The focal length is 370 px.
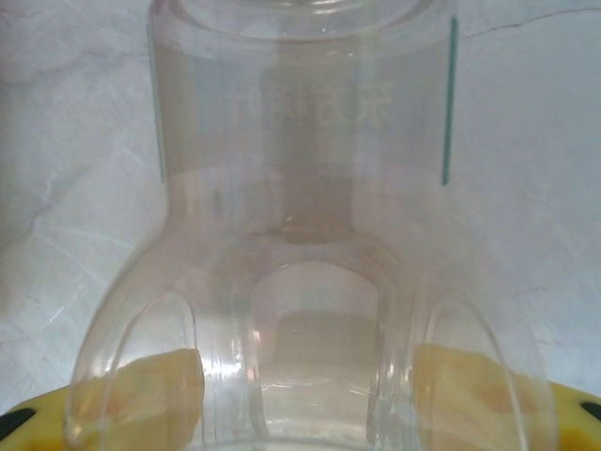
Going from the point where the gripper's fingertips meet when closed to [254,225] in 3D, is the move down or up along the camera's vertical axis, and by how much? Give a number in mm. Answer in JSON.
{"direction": "up", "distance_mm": 36}

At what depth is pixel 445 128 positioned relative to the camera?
0.321 ft

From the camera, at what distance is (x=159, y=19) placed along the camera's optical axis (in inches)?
3.78

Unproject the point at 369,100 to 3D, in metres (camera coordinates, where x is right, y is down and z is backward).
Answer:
(0.019, -0.033, -0.097)

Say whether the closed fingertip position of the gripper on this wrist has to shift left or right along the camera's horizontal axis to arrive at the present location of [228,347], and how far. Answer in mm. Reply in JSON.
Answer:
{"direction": "left", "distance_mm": 23}

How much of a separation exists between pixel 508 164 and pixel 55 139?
0.126 meters

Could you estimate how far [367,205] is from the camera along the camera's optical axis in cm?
10.3

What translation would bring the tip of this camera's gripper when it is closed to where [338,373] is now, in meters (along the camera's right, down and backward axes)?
(0.012, 0.010, -0.021)

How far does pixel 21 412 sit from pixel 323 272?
2.92 inches

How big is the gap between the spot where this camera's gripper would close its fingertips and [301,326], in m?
0.020

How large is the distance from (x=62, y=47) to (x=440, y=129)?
104 millimetres

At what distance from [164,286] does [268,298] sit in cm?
3.1

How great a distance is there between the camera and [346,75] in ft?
0.315

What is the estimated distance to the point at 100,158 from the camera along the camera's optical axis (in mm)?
104

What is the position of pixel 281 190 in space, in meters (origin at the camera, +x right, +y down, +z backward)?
(-0.004, -0.010, -0.103)

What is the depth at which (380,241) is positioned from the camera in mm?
106

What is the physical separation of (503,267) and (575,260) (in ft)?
0.064

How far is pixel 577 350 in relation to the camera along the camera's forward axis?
0.108 metres

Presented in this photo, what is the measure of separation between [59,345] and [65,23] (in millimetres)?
95

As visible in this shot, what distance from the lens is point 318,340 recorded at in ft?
0.371

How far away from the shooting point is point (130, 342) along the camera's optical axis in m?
0.112

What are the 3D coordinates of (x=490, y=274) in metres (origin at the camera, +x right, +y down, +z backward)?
(0.056, 0.014, -0.105)
